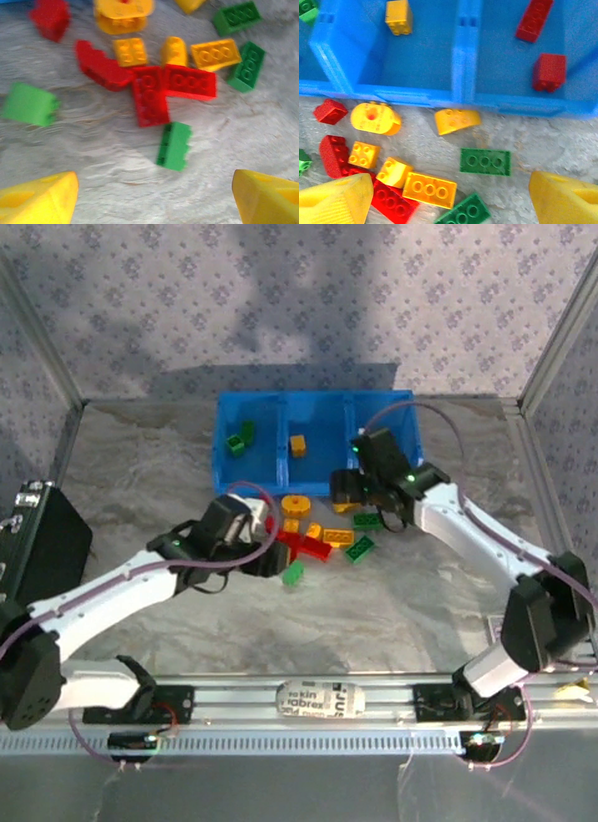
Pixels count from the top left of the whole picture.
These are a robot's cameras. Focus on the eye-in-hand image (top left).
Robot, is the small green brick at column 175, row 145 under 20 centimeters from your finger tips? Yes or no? yes
